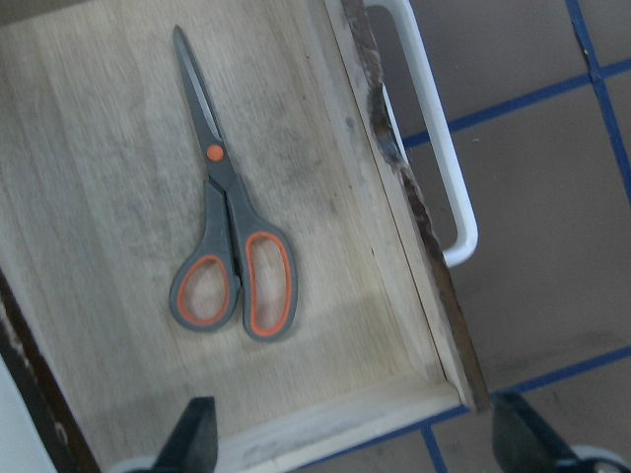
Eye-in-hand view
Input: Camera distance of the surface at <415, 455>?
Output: 16.5 inches or so.
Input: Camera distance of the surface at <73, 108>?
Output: 10.7 inches or so.
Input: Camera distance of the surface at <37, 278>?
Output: 10.8 inches or so.
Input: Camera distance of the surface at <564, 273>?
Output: 15.8 inches or so.
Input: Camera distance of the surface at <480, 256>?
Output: 15.8 inches or so.
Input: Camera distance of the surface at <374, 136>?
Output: 9.7 inches or so.
